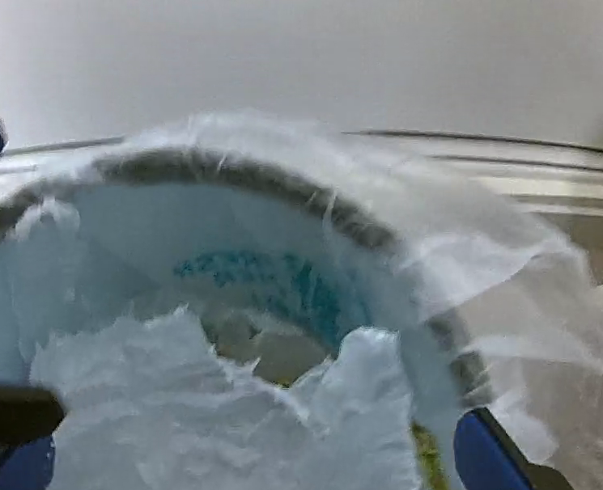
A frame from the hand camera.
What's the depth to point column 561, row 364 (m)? It's about 0.182 m away.
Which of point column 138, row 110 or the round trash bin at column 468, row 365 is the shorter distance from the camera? It looks like the round trash bin at column 468, row 365 is nearer.
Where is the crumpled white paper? The crumpled white paper is in the round, plastic-lined bin.
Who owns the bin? Can't tell from the photo.
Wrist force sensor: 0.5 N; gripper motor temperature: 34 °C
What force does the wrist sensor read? The wrist force sensor reads 0.5 N.
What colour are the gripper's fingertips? Blue and black.
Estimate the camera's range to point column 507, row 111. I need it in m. Roughly 0.458 m from the viewpoint.
